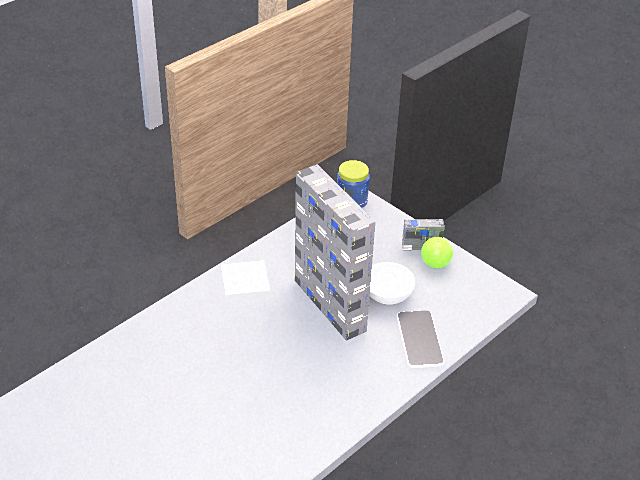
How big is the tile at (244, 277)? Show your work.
True size ≈ 9.6 cm
Endpoints: (223, 280), (266, 275)
Size in the image = √((266 − 223)² + (280 − 275)²) = 43 px
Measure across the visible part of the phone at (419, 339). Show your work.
True size ≈ 7.6 cm
Endpoints: (403, 343), (437, 335)
Size in the image = √((437 − 403)² + (343 − 335)²) = 35 px
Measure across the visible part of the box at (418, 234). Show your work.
True size ≈ 9.2 cm
Endpoints: (403, 234), (443, 234)
Size in the image = 443 − 403 = 40 px
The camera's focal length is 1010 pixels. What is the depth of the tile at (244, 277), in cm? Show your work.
Distance from the camera = focal length × true size / size in the image = 1010 × 9.6 / 43 = 225.5 cm
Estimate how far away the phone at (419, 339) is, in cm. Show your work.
Distance from the camera = focal length × true size / size in the image = 1010 × 7.6 / 35 = 219.3 cm
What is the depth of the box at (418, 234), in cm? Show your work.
Distance from the camera = focal length × true size / size in the image = 1010 × 9.2 / 40 = 232.3 cm
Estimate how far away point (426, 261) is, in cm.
228.9
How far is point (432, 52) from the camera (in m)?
4.715
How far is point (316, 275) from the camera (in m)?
2.154
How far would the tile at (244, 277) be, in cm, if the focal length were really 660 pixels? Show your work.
Distance from the camera = focal length × true size / size in the image = 660 × 9.6 / 43 = 147.3 cm
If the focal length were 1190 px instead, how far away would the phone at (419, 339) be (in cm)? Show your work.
Distance from the camera = focal length × true size / size in the image = 1190 × 7.6 / 35 = 258.4 cm
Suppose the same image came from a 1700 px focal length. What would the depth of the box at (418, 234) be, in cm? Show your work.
Distance from the camera = focal length × true size / size in the image = 1700 × 9.2 / 40 = 391.0 cm
